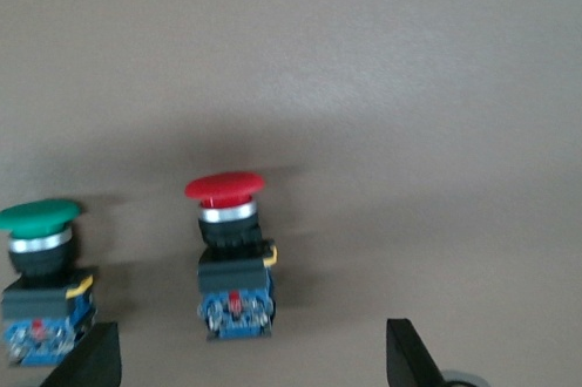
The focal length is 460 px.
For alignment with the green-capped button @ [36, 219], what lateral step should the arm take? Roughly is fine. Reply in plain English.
Roughly 11 centimeters left.
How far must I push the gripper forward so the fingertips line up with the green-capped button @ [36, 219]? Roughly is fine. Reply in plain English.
6 centimeters in the pointing direction.
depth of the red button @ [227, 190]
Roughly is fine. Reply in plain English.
It's about 22 centimeters away.
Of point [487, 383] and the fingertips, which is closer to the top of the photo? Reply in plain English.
The fingertips are closer to the top edge than point [487, 383].
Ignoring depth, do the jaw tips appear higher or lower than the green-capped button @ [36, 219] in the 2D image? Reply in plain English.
The jaw tips are lower in the 2D image.
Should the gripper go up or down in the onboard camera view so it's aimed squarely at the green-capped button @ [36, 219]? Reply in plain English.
Up, in the camera frame.
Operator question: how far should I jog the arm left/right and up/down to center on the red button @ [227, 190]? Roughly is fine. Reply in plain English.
You'd go 2 centimeters left and 4 centimeters up.
